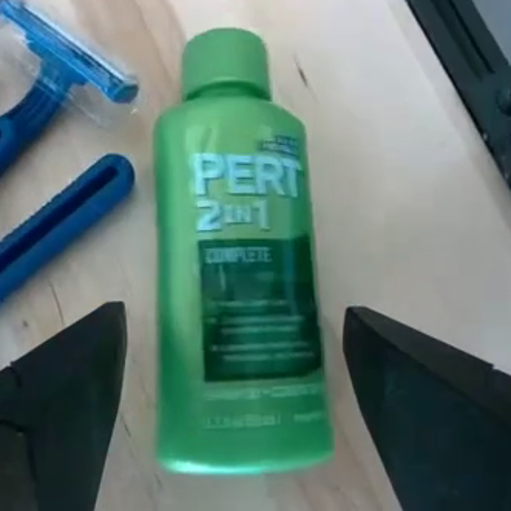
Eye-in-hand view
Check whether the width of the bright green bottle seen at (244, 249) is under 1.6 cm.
no
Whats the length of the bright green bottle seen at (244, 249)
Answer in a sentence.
The span of the bright green bottle seen at (244, 249) along its longest direction is 9.8 cm.
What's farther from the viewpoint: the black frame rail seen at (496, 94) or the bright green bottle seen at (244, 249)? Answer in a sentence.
Between the bright green bottle seen at (244, 249) and the black frame rail seen at (496, 94), the one that lies farther from the camera is the black frame rail.
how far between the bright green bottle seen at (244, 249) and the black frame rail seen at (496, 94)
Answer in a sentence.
A straight line from the bright green bottle seen at (244, 249) to the black frame rail seen at (496, 94) would be 9.8 cm long.
